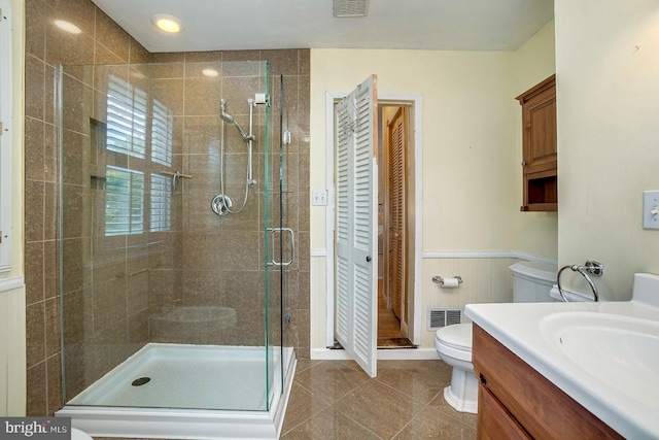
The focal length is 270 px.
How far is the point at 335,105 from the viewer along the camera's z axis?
2.09m

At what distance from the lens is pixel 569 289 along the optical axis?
1161 millimetres

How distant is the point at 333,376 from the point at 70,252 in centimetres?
173

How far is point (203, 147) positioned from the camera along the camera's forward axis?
6.12 ft

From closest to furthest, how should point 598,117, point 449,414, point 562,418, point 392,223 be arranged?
point 562,418 → point 598,117 → point 449,414 → point 392,223

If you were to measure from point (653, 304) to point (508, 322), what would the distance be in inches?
21.7

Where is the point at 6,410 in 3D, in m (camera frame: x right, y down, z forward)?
(-1.40, 0.83, 1.17)

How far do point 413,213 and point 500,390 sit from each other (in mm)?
1536

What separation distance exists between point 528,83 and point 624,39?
112 cm

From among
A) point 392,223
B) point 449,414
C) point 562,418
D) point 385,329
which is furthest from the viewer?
point 392,223

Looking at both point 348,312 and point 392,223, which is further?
point 392,223

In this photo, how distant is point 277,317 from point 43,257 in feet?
4.06

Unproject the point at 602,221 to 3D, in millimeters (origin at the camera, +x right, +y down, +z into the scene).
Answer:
(1032, 4, 1018)

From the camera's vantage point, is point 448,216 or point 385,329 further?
point 385,329

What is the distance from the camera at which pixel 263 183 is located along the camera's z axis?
1.73 metres

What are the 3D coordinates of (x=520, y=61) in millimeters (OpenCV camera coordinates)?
(1424, -1182, 2010)

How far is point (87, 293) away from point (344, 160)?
5.82ft

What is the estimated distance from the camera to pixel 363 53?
2.05 meters

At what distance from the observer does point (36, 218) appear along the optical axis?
130 centimetres

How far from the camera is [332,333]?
206 centimetres

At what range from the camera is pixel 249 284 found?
1.88 metres

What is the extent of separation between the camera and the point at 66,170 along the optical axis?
144cm

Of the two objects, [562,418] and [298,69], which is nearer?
[562,418]
